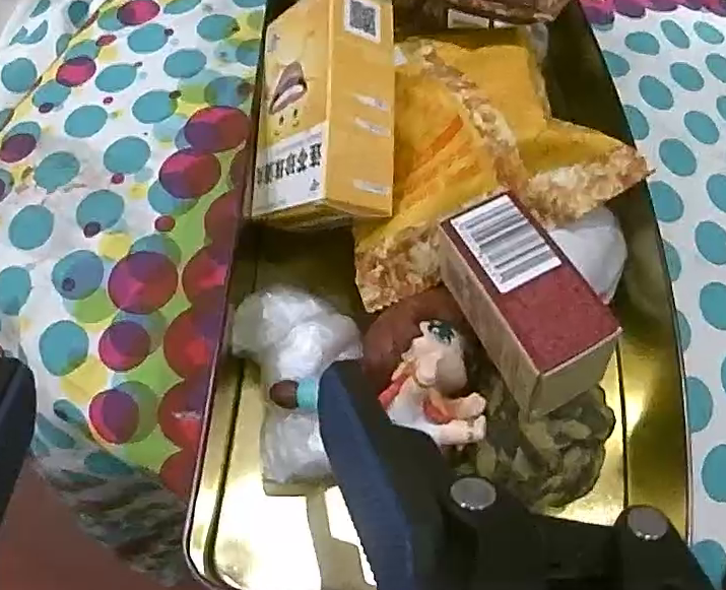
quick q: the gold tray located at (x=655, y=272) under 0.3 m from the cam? Yes.
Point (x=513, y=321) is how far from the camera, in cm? 16.7 cm.
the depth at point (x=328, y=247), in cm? 25.9 cm.
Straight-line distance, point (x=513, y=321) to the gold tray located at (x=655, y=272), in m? 0.079 m.
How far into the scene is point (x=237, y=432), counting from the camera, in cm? 19.5 cm.
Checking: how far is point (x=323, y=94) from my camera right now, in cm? 20.0 cm.
